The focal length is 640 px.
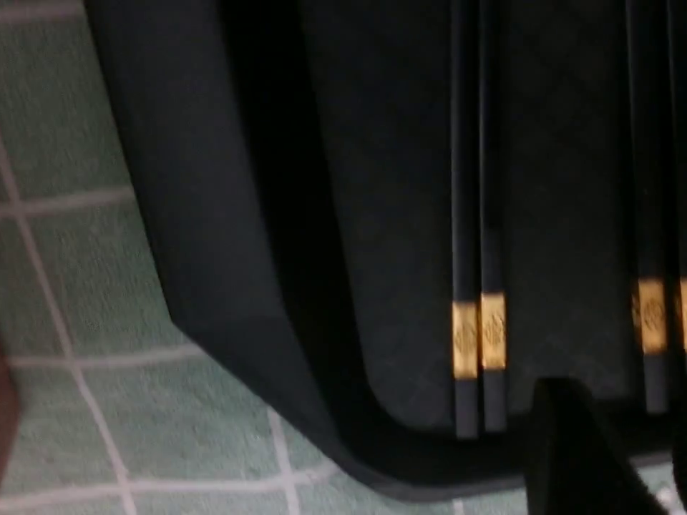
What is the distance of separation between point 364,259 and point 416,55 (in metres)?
0.051

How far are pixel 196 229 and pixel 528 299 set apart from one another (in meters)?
0.089

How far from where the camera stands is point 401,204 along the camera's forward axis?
16.1 centimetres

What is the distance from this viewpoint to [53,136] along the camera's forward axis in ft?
0.513

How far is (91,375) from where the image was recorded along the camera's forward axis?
0.175 metres

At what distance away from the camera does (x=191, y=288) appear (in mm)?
130

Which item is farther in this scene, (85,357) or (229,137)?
(85,357)

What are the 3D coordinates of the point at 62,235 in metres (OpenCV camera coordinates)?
(-0.069, -0.005, 0.163)

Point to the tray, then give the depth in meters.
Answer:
[202,215], 0.126 meters

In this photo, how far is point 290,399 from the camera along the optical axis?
15.3 centimetres

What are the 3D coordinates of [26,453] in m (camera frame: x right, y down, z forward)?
(-0.087, 0.054, 0.182)

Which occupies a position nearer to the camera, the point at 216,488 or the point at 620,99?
the point at 620,99

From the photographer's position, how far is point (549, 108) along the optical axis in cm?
15.5

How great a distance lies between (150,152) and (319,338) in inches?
2.28

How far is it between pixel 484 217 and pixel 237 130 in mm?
69

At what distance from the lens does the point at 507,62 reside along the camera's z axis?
0.499ft

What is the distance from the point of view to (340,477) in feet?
0.603
